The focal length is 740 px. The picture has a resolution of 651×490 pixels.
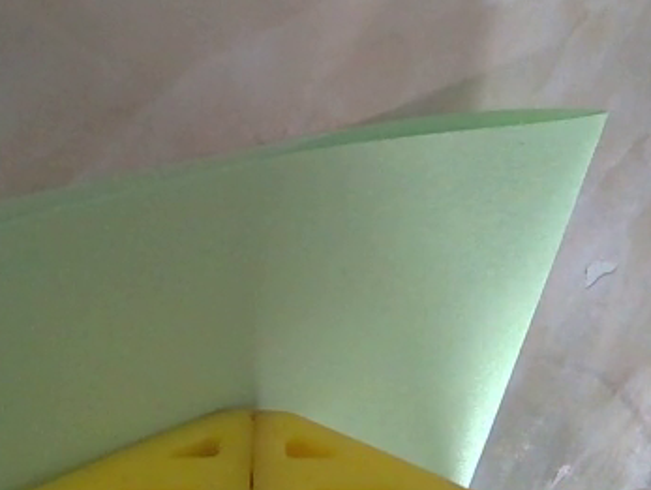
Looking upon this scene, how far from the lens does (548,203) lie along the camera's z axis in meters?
0.13

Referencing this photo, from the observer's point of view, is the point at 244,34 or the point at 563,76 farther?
the point at 563,76

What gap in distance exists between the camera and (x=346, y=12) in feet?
0.25

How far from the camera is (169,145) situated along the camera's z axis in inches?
2.65

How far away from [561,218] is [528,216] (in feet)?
0.04

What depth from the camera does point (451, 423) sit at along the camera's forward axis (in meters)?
0.14

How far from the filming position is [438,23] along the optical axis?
3.51 inches

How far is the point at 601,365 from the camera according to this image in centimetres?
19.7

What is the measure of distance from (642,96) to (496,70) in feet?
0.18

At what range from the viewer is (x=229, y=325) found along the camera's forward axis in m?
0.08

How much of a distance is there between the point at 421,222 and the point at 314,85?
0.03 m

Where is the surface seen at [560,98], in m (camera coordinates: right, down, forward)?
(0.037, -0.024, 0.121)

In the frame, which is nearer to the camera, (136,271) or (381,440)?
(136,271)

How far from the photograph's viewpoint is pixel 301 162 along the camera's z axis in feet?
0.26

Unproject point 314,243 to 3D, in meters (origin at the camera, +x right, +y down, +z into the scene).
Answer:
(-0.001, 0.000, 0.087)

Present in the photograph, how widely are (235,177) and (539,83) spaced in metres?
0.06

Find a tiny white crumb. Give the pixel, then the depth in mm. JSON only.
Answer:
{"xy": [599, 273], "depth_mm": 168}
